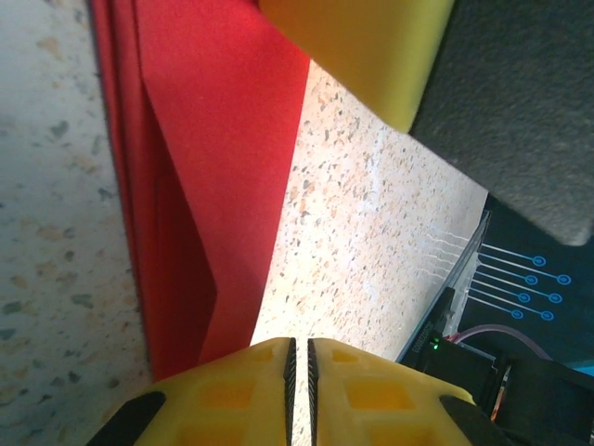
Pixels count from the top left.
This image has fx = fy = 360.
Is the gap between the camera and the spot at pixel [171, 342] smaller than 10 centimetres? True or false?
true
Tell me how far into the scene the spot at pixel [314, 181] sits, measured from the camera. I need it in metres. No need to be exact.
0.11 metres
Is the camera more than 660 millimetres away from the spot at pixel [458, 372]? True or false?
false
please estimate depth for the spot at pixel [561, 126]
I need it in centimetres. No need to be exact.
5 centimetres
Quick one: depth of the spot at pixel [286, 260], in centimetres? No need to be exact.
11 centimetres
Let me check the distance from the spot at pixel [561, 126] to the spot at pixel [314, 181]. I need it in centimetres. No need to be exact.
7 centimetres
